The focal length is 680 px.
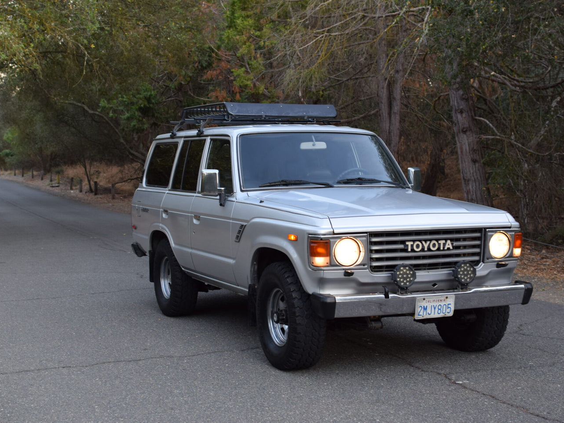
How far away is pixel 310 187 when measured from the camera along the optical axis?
6.23 meters

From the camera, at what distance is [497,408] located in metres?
4.56

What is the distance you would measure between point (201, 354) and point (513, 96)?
12161 millimetres

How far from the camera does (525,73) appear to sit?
42.7 feet

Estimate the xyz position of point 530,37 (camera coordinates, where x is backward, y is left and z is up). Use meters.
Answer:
(-10.77, -3.92, 2.73)

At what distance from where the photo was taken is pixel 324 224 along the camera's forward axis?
4.97 meters

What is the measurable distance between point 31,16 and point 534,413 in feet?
40.0

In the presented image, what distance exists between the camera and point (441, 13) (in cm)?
1163

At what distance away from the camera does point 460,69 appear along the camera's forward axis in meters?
11.6

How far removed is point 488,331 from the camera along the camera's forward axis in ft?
19.2

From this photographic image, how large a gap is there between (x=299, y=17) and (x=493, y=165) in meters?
5.77

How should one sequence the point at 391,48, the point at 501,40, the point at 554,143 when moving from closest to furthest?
the point at 501,40 → the point at 554,143 → the point at 391,48

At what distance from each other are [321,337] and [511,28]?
7431 millimetres

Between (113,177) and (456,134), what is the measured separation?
3241cm

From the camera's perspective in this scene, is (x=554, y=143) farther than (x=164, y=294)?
Yes

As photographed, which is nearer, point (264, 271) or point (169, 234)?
point (264, 271)

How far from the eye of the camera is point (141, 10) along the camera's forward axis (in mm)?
17172

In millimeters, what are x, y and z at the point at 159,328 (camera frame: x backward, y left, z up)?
(-7053, 1270, -1205)

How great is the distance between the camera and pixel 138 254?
27.7 feet

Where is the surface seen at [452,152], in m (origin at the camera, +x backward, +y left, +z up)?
(-21.92, -5.47, 1.91)

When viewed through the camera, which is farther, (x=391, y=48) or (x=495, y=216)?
(x=391, y=48)

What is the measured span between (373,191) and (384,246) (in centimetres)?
113

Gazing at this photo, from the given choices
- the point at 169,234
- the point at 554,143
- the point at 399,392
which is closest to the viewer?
the point at 399,392
